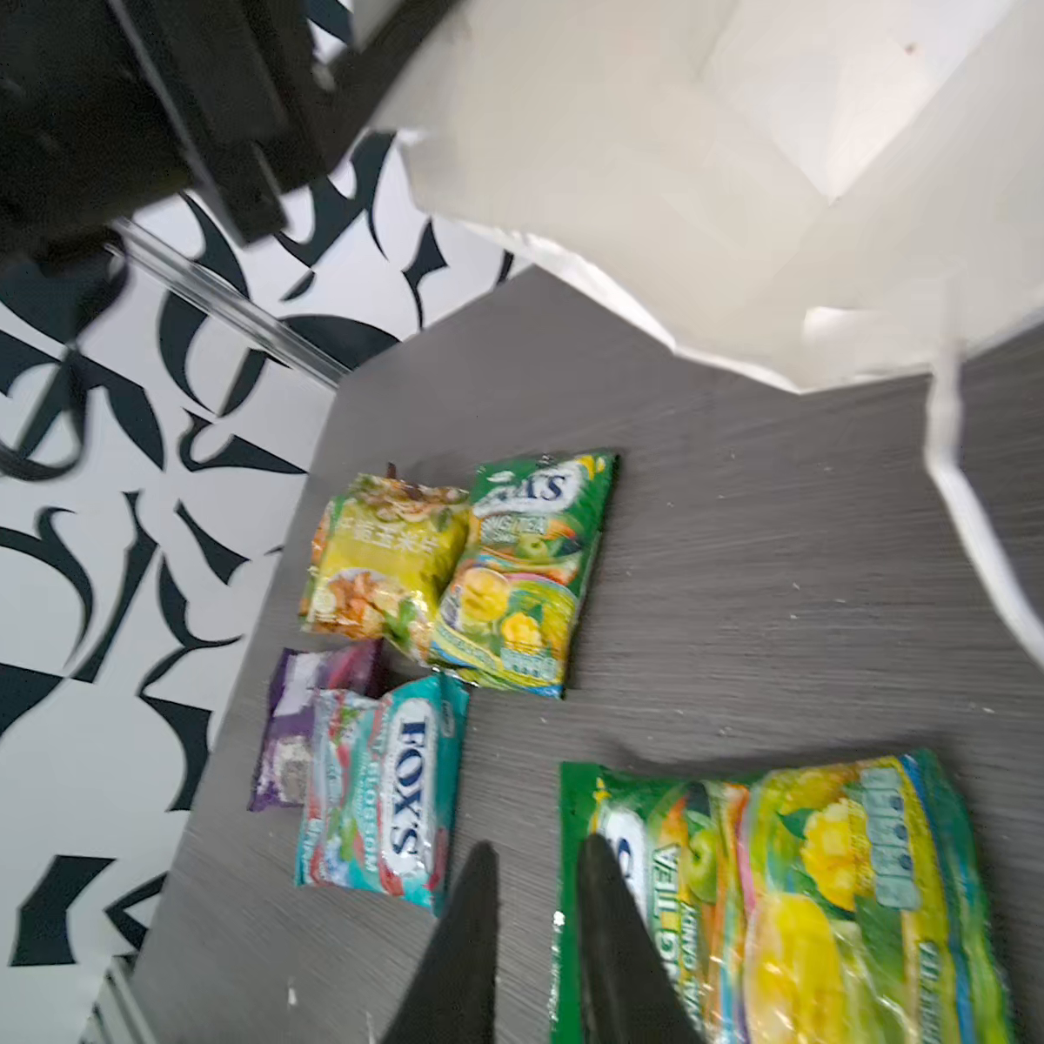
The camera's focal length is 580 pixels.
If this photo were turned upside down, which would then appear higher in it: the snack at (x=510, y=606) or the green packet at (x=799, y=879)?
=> the green packet
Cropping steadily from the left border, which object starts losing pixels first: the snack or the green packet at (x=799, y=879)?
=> the snack
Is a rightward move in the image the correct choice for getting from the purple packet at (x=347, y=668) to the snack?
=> yes
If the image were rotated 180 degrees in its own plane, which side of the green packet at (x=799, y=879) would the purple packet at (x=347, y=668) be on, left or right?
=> right
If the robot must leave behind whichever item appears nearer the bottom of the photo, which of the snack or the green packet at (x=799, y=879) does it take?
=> the snack
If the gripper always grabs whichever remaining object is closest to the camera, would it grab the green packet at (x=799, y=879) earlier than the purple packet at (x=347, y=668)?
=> yes
